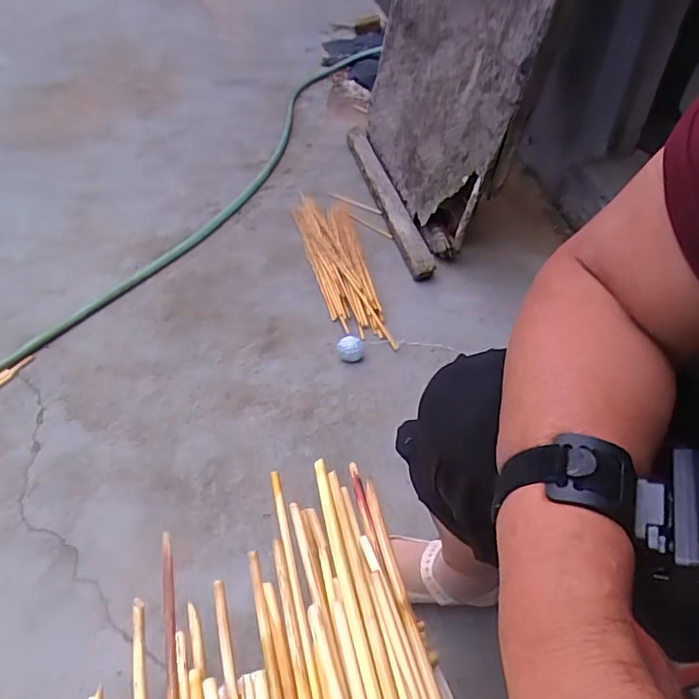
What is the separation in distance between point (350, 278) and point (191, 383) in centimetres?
42.6

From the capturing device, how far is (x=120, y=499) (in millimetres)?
849

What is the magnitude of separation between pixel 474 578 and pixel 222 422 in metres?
0.53

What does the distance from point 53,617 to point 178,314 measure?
630 mm

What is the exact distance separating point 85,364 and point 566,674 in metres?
1.07

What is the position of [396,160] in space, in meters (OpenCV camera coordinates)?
(0.135, -0.538, 1.507)

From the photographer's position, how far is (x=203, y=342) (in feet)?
3.59

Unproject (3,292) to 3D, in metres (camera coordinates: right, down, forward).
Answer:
(-0.792, -0.130, 1.213)

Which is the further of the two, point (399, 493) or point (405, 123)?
point (405, 123)

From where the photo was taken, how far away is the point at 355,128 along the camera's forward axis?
71.10 inches

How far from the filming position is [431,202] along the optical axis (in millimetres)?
1233

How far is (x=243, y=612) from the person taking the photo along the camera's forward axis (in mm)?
704

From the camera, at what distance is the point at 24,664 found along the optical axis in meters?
0.69

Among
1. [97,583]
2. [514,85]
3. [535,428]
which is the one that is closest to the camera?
[535,428]

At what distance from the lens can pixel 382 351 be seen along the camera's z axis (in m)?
1.06

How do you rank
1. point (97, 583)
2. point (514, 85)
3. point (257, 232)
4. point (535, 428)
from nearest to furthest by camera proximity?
point (535, 428) → point (97, 583) → point (514, 85) → point (257, 232)

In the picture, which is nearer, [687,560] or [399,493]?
[687,560]

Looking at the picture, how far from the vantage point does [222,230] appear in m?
1.38

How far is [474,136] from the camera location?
1.09 metres

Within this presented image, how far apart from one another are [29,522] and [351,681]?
64.7 centimetres

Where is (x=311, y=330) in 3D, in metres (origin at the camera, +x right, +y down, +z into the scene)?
(-0.078, -0.039, 1.087)

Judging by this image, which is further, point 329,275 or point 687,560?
point 329,275

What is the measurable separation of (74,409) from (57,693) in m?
0.47
